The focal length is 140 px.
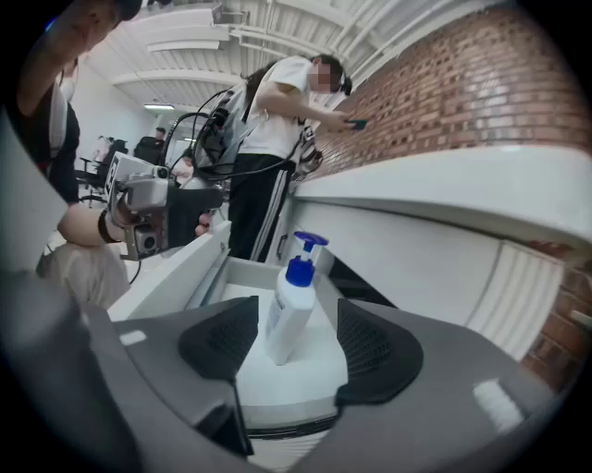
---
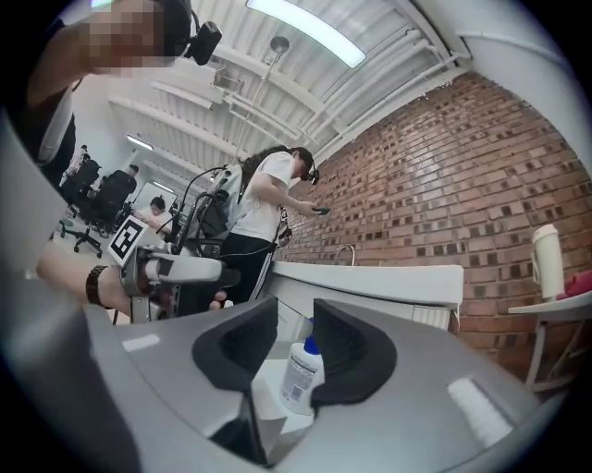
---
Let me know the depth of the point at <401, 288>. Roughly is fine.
187 mm or so.
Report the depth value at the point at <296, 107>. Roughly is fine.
I'd say 1501 mm.
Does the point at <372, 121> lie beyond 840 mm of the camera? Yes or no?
Yes.
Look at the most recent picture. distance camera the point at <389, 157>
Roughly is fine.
Estimated at 896 mm.
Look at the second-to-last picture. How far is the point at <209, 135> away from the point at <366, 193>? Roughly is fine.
Approximately 465 mm.
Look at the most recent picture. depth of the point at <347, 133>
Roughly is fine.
Roughly 1496 mm from the viewpoint.
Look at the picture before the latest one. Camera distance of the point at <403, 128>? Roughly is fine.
Estimated at 581 mm.
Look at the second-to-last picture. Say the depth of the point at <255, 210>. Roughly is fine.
Maybe 428 mm.
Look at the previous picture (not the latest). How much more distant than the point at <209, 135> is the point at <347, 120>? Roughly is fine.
By about 110 mm.
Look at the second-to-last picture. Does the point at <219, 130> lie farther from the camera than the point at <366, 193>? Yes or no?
Yes.
